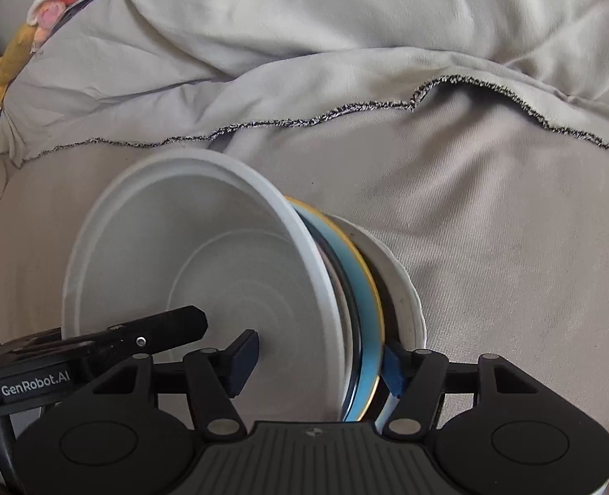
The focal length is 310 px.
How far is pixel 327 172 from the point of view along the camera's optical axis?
0.914ft

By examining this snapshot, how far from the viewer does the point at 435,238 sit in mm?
216

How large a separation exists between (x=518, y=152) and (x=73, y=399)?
0.34 meters

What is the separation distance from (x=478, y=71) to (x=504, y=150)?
89 millimetres

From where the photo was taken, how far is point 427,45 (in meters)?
0.30

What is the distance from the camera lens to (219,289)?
14.8 cm

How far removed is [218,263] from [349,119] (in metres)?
0.23

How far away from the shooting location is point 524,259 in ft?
0.62

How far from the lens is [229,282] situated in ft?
0.48

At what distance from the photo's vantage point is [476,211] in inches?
8.52

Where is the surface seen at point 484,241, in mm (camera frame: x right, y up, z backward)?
(136, 6, -205)

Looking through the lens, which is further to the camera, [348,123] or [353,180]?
[348,123]

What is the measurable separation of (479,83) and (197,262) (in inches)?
11.43

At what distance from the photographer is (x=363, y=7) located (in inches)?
11.14

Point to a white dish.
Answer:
(405, 287)

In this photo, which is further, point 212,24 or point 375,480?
point 212,24

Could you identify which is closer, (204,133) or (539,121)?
(539,121)

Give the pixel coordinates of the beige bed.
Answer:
(496, 241)

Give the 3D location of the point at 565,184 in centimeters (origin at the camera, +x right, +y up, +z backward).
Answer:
(23.8, 6.2, -20.3)
